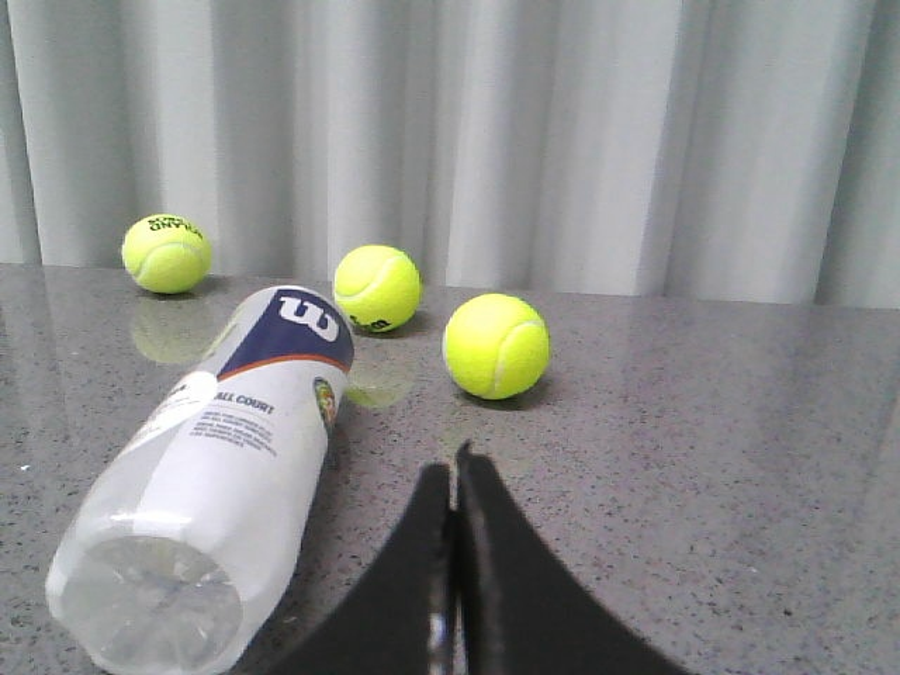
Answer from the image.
Input: Please estimate the fingertips' distance from the tennis can at pixel (218,473). (Unit: mm) Number only.
Output: 137
